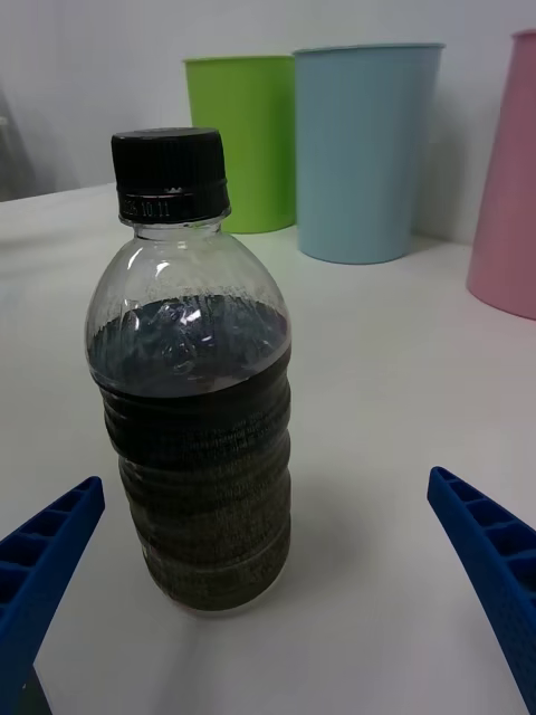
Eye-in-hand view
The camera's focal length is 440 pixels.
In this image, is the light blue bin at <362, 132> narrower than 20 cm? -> Yep.
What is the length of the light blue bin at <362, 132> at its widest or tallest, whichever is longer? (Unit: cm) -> I make the light blue bin at <362, 132> about 22.0 cm.
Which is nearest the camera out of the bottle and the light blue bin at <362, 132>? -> The bottle is closer to the camera.
